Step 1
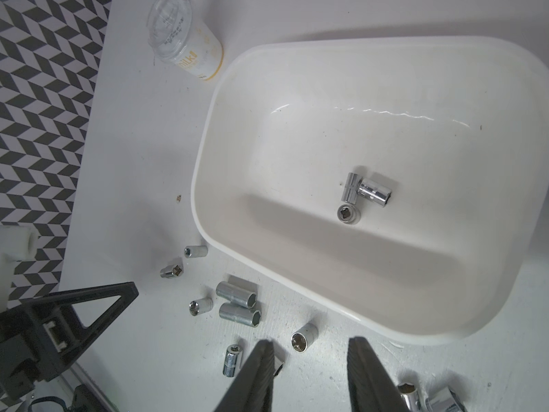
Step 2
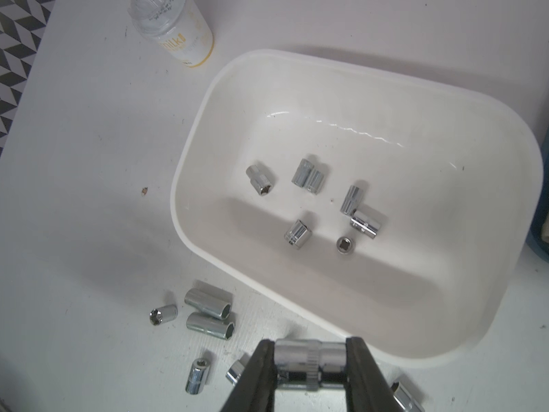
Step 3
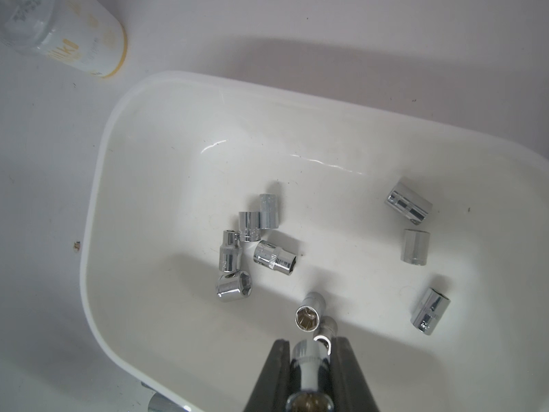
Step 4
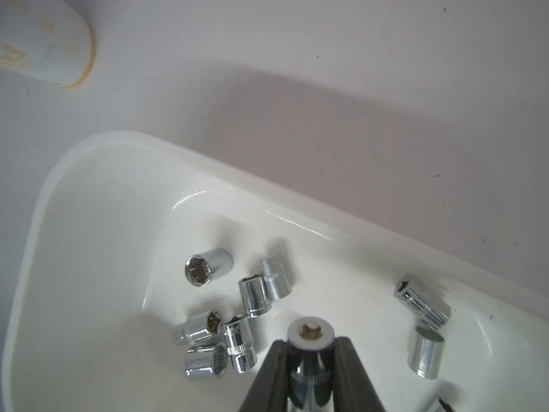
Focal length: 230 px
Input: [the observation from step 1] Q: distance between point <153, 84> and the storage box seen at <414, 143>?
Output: 0.39 m
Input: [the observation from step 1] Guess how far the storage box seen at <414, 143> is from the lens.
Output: It's roughly 0.18 m from the lens.
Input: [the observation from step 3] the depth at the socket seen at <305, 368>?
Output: Maybe 0.07 m.
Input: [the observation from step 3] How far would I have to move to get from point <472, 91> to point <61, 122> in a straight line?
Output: approx 0.36 m
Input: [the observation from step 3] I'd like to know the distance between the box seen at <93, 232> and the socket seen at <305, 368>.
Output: Roughly 0.15 m.
